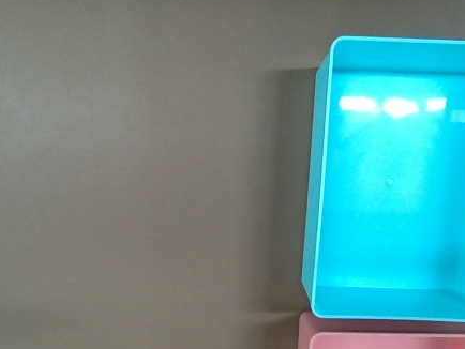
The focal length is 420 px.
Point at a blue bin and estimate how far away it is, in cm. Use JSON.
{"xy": [426, 123], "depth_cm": 55.8}
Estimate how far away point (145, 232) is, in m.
0.579
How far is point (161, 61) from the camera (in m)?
0.547
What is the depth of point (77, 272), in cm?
58.7
